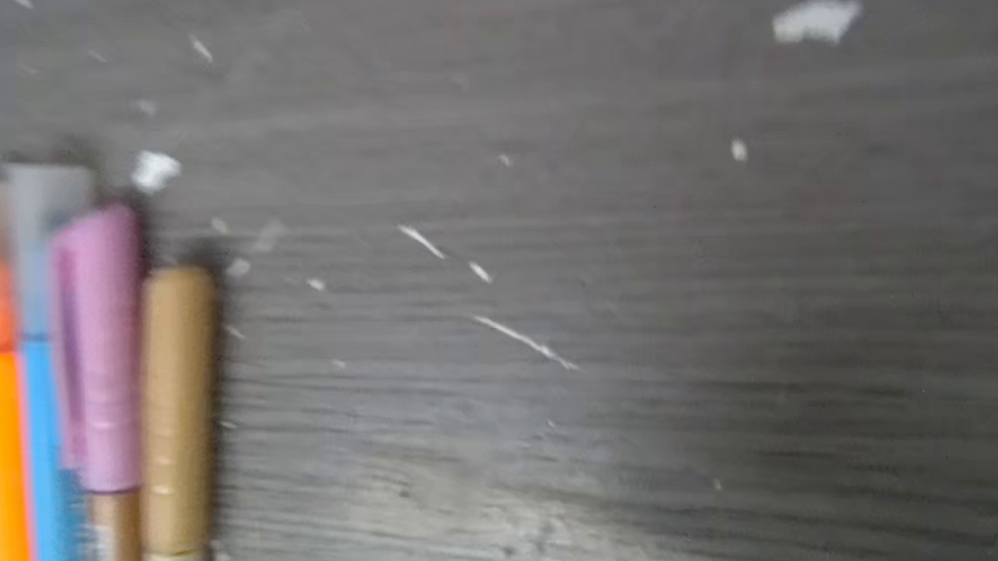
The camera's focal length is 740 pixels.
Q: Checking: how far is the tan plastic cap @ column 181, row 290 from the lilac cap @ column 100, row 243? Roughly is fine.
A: 2 centimeters
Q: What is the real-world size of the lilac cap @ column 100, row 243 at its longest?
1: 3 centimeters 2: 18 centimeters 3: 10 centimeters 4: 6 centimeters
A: 4
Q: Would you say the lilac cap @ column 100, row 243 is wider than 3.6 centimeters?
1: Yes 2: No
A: 2
